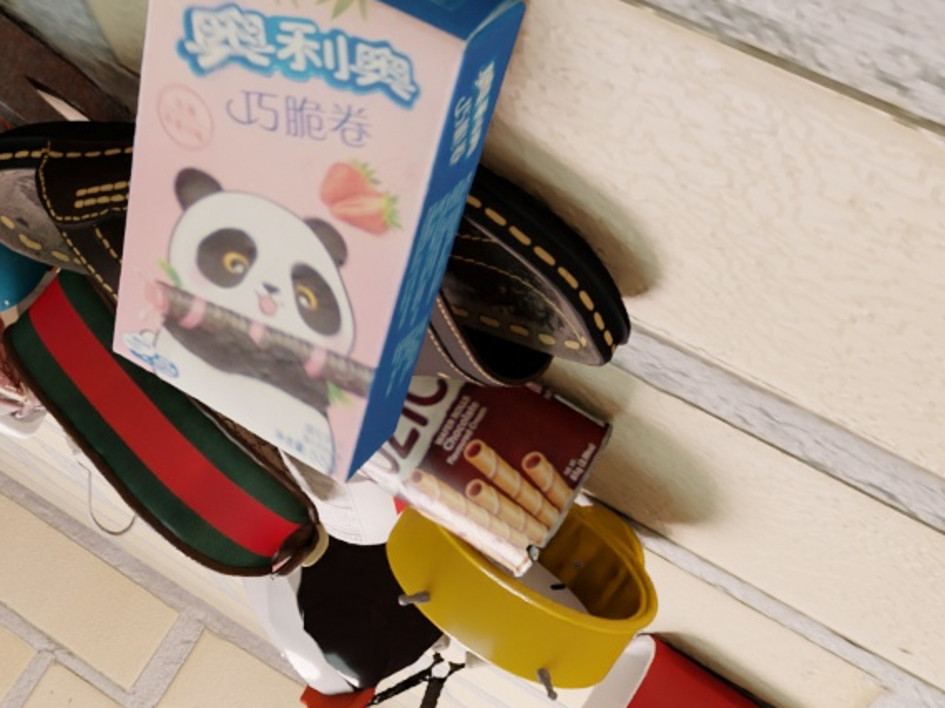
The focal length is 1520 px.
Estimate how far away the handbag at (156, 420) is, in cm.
66.0
